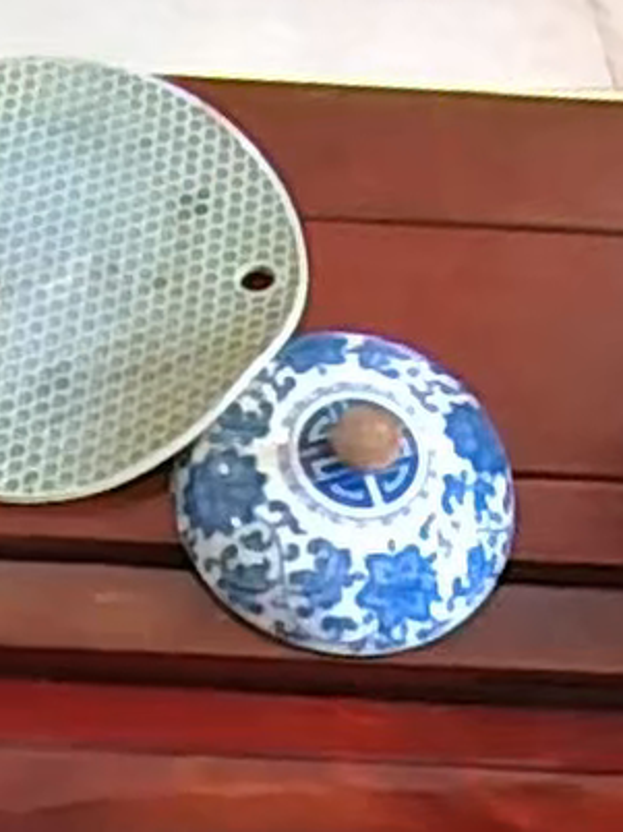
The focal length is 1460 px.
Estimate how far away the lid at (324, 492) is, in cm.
41.7
